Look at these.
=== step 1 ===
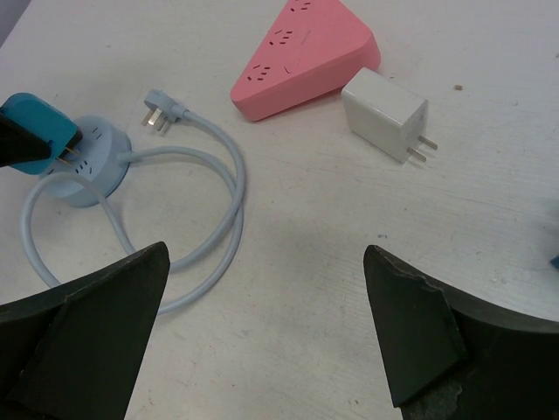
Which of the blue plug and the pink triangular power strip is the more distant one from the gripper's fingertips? blue plug
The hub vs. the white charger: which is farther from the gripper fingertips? hub
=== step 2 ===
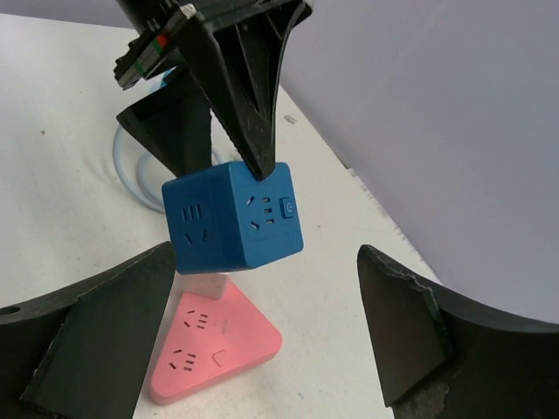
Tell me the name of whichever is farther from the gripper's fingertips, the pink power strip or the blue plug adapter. pink power strip
